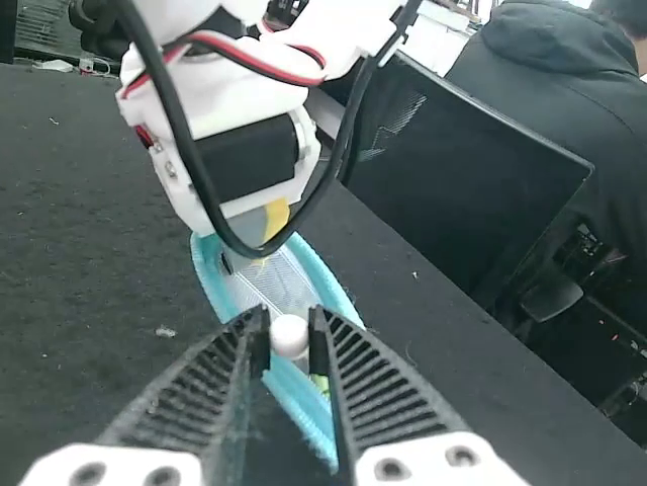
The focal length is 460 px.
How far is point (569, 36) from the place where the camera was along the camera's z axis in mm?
730

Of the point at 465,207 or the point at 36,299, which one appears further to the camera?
the point at 465,207

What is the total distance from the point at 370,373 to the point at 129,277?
0.923ft

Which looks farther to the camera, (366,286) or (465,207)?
(465,207)

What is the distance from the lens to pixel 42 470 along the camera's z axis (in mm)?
69

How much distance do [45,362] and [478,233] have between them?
0.636m

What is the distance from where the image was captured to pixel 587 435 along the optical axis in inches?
15.47

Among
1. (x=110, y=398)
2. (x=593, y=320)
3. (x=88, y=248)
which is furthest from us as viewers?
(x=593, y=320)

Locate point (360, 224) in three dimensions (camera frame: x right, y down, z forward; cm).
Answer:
(5.0, -1.7, 53.9)

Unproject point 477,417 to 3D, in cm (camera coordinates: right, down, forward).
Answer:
(12.5, 14.0, 36.1)

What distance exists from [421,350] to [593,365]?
1092 mm

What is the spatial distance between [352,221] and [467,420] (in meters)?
0.255

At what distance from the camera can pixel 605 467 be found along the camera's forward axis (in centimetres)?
37.0

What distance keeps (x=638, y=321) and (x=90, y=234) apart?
4.402 ft

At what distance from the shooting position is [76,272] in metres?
0.324

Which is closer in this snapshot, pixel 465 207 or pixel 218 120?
pixel 218 120

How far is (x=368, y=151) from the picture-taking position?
0.807 meters

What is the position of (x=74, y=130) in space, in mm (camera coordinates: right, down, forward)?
(-248, -111, 468)

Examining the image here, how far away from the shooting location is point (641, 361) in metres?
1.176

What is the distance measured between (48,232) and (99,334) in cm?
10.5

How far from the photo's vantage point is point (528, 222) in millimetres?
685

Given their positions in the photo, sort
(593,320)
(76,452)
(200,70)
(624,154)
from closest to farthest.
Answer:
(76,452)
(200,70)
(624,154)
(593,320)

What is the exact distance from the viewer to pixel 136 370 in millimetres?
282
